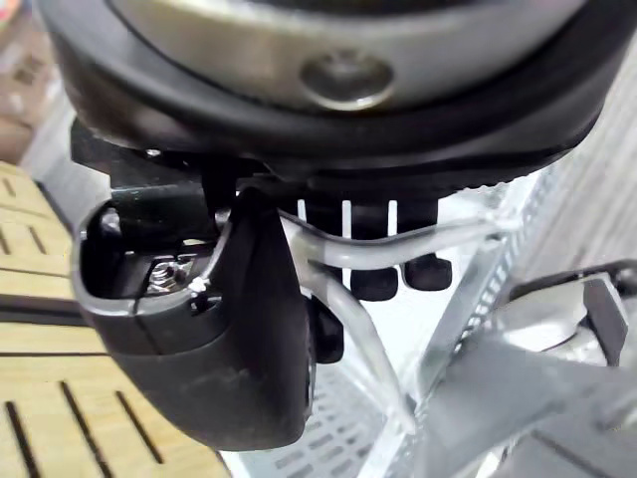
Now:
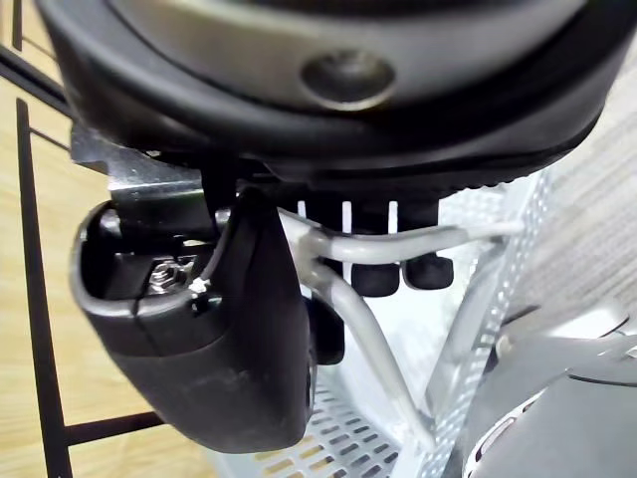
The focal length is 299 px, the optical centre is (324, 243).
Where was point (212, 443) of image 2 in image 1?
on the gripper
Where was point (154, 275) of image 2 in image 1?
on the gripper
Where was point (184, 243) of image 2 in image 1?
moved
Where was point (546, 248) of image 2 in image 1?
hidden
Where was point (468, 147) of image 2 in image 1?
on the gripper
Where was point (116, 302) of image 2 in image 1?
on the gripper
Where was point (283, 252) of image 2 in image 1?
on the gripper
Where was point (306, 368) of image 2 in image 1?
on the gripper
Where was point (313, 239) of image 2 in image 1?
moved
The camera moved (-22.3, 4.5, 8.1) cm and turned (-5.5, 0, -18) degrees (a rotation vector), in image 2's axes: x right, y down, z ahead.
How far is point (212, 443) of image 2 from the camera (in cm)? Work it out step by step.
Match in image 1: it moves with the camera, so can't triangulate
Estimated depth ≈ 7.1 cm
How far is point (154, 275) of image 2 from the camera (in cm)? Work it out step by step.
Match in image 1: it moves with the camera, so can't triangulate
Estimated depth ≈ 5.6 cm
